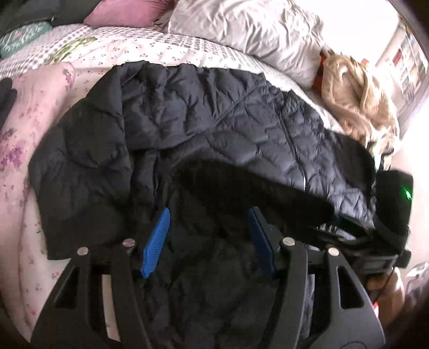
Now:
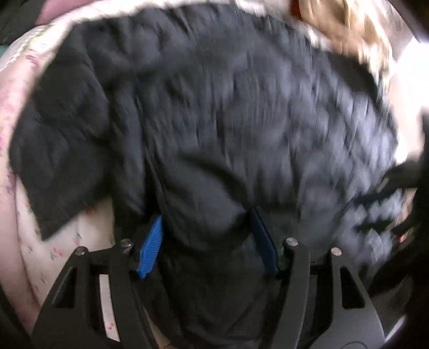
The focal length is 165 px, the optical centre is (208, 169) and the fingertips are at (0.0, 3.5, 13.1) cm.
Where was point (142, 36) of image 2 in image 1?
[172, 106]
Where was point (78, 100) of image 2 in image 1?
[105, 154]
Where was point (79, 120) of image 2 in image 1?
[103, 179]
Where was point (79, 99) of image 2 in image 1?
[106, 153]
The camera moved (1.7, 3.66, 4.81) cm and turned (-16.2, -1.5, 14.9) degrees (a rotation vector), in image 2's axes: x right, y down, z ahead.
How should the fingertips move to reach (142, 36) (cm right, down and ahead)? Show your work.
Match in image 1: (172, 106)
Lens distortion: too large to triangulate
Depth by eye ≈ 15.3 cm
Right of the camera ≈ -8.9 cm
Down from the camera ≈ -17.8 cm
From the fingertips = (right, down, depth) - fingertips = (-8.9, -17.8, 15.3) - (0.0, 3.5, 13.1) = (-8.9, -21.3, 2.2) cm
Between the fingers? no
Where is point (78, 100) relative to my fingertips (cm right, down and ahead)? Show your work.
Match in image 1: (105, 154)
Lens distortion: too large to triangulate
Depth by eye ≈ 11.3 cm
Right of the camera ≈ -12.7 cm
Down from the camera ≈ -6.7 cm
From the fingertips = (right, down, depth) - fingertips = (-12.7, -6.7, 11.3) - (0.0, 3.5, 13.1) = (-12.7, -10.2, -1.8) cm
Between the fingers? no
